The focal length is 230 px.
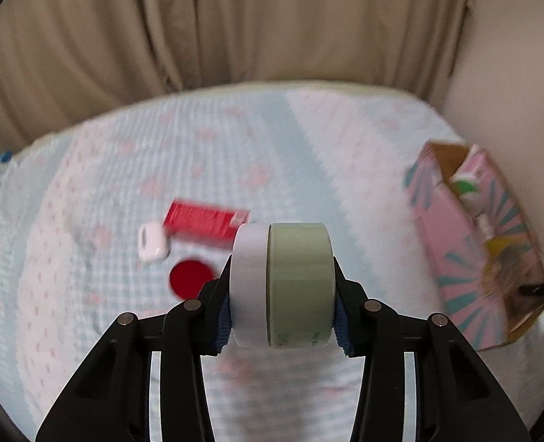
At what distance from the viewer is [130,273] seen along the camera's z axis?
27.1 cm

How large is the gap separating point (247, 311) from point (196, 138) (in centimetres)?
41.1

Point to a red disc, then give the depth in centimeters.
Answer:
[190,284], 23.6 centimeters

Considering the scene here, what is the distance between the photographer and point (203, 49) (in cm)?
54.3

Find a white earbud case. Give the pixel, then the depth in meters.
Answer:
(152, 242), 0.282 meters

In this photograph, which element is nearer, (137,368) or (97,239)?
(137,368)

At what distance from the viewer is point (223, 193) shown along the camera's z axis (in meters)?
0.350

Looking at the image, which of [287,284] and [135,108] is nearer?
[287,284]

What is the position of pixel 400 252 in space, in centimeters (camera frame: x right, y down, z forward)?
(18.9, 4.9, 30.3)

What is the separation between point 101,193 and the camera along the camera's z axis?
1.113ft

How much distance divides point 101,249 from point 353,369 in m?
0.380

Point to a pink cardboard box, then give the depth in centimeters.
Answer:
(475, 244), 20.5 centimeters

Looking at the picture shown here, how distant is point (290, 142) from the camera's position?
421 millimetres

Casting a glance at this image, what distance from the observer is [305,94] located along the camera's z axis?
51.9 cm

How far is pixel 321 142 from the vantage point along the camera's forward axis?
42.4cm

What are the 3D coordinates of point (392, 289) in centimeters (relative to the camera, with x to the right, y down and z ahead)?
(16.0, 9.5, 27.3)

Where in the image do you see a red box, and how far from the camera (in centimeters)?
(204, 220), 27.9 centimeters

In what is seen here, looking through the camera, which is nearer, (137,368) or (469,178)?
(137,368)

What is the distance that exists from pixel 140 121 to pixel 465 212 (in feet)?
2.132

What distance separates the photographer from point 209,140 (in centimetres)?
41.7

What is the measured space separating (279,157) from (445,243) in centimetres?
30.8

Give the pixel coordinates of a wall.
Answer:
[508,86]
